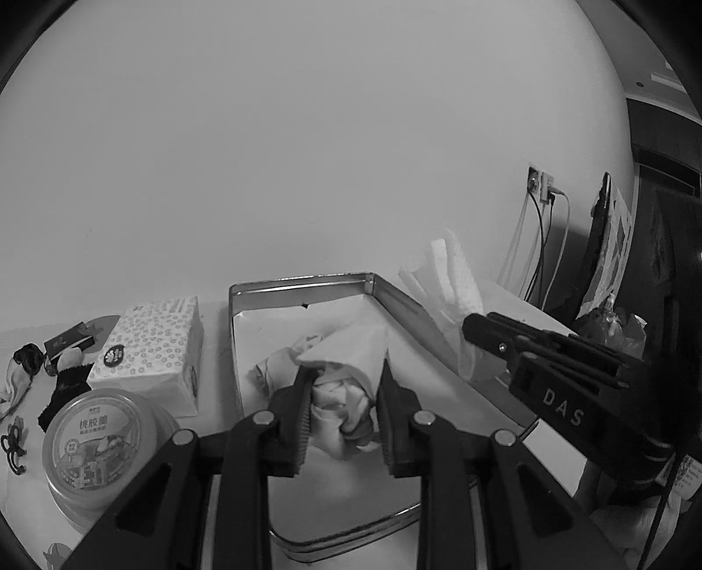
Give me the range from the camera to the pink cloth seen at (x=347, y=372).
9.2 cm.
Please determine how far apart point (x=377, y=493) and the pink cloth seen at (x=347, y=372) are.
10.3 cm.
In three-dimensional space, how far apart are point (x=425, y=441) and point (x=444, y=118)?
48.6 cm.
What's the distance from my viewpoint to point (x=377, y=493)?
13.2 cm.
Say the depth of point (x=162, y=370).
15.6 cm.
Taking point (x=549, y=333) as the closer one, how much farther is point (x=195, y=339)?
10.2 cm.
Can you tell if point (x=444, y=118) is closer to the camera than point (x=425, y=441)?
No.
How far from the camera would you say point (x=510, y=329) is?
12.8 cm.
